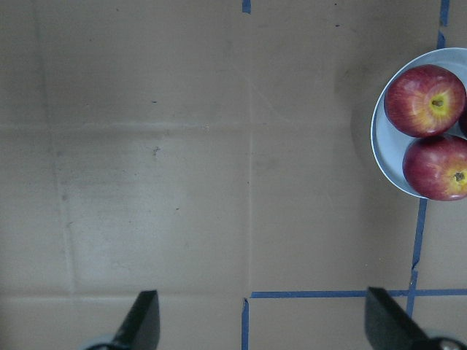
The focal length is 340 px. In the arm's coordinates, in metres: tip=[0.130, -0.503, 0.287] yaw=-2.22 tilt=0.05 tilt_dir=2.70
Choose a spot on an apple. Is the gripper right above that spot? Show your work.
Apple: at (425, 98)
Going straight down, the gripper lands at: (243, 186)
Gap right in the picture ≈ 0.190 m
Gap up in the picture ≈ 0.105 m
Picture right, in the arm's axes = (cos(yaw), sin(yaw)) = (cos(-2.22), sin(-2.22)) = (-0.605, -0.797)
Picture up, in the arm's axes = (-sin(yaw), cos(yaw)) = (0.797, -0.605)
Move = gap right * picture right + gap up * picture up = 0.190 * (-0.605, -0.797) + 0.105 * (0.797, -0.605) = (-0.031, -0.215) m
Goal = tip + move = (0.130, -0.503) + (-0.031, -0.215) = (0.099, -0.718) m
Length of the move = sqrt((-0.031)^2 + (-0.215)^2) = 0.217 m
Lined up (within 0.02 m)? 0.217 >= 0.02, so no
